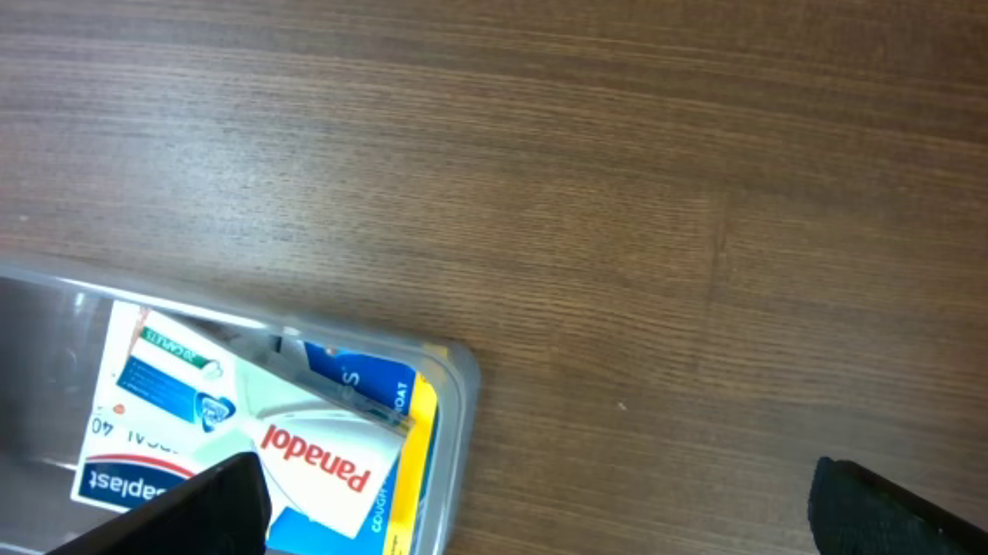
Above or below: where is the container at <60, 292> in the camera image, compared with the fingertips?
Above
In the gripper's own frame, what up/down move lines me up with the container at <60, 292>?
Down: 6.6 cm
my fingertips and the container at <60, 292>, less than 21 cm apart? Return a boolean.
False
